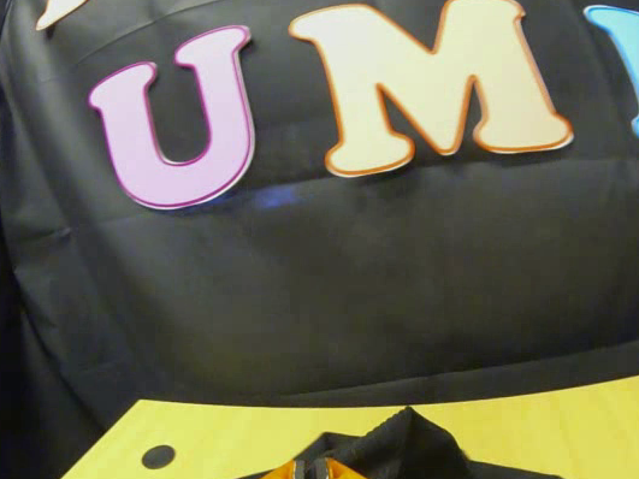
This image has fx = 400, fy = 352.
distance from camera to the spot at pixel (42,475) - 56.5 cm
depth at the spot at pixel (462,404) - 43.9 cm
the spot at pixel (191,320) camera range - 62.3 cm
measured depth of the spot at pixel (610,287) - 49.3 cm
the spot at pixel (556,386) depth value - 53.0 cm
